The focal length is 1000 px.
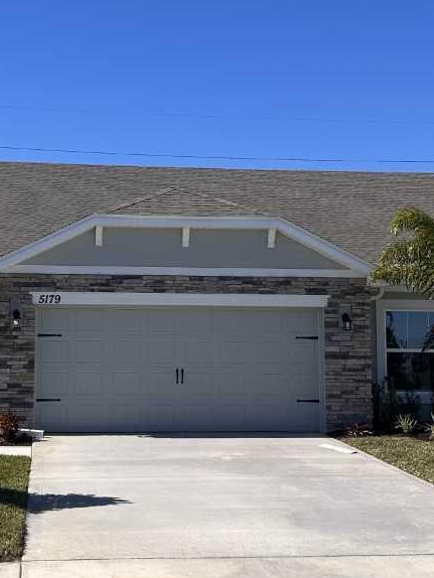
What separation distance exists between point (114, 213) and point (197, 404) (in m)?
3.67

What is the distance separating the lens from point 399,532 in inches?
388

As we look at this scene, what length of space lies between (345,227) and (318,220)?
0.65 meters

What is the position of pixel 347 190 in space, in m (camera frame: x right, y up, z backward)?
(3.14, 2.37, -24.21)

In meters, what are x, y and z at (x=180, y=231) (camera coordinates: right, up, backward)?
(-0.64, 1.02, -17.54)

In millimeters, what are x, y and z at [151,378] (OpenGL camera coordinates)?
(-1157, -1566, -17529)

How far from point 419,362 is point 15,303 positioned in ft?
25.1

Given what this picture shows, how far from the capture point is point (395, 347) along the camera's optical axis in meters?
19.0

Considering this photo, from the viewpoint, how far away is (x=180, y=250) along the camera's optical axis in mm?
17530

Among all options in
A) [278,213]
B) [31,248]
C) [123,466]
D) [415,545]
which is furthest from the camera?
[278,213]

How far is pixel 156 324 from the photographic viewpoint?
17624mm

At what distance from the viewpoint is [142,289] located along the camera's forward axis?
17300 millimetres

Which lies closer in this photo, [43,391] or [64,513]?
[64,513]

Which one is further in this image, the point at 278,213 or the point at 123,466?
the point at 278,213

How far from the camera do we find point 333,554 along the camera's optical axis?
8893 mm

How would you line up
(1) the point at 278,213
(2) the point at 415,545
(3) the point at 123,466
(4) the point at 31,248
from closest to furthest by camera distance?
(2) the point at 415,545
(3) the point at 123,466
(4) the point at 31,248
(1) the point at 278,213

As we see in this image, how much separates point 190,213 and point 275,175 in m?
7.76

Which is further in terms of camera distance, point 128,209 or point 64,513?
point 128,209

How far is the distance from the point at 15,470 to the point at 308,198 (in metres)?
12.5

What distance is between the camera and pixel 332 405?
1772 centimetres

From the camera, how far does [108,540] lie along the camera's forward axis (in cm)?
916

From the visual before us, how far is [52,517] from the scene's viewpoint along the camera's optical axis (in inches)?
398

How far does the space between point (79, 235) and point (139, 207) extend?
4.07 feet
